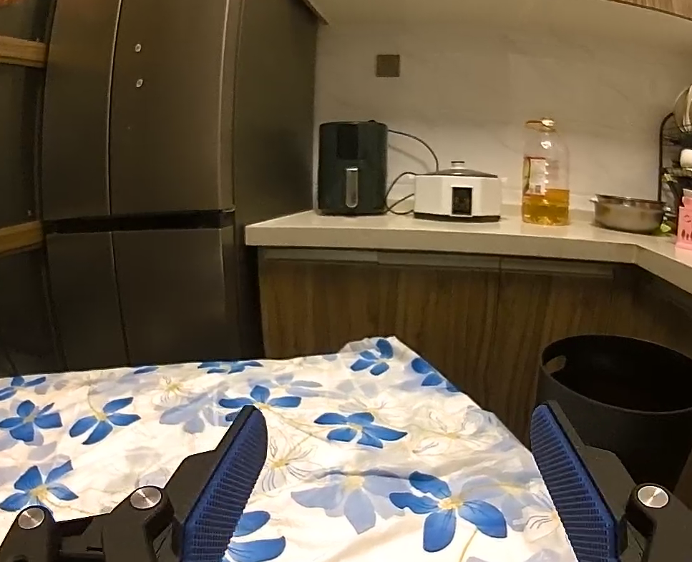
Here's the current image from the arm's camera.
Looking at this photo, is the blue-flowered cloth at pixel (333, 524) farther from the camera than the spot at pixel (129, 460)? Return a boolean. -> false
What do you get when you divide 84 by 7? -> 84 divided by 7 is 12.
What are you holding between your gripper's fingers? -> Nothing, it's empty.
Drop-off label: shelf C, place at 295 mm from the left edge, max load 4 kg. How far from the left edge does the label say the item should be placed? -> The label says 295 mm from the left edge.
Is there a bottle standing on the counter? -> Yes, there is.
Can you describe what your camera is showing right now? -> A kitchen with a floral cloth in front of the gripper, a large dark fridge on the left, and a counter holding appliances, a bottle and a metal bowl.
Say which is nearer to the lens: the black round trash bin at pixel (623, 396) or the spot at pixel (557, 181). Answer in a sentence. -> The black round trash bin at pixel (623, 396) is nearer.
